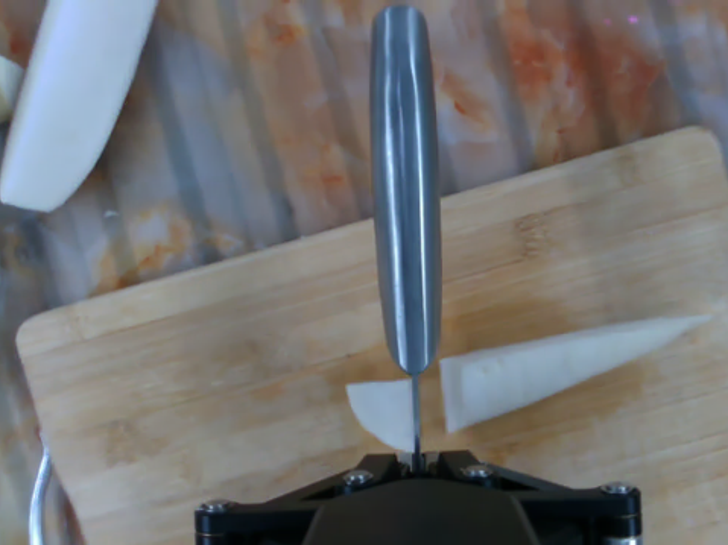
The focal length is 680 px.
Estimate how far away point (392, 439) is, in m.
0.310
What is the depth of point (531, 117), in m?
0.332
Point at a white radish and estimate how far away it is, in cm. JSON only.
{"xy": [563, 372], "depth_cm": 30.1}
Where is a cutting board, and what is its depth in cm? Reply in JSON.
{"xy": [205, 395], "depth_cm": 32.3}
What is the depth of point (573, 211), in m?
0.317
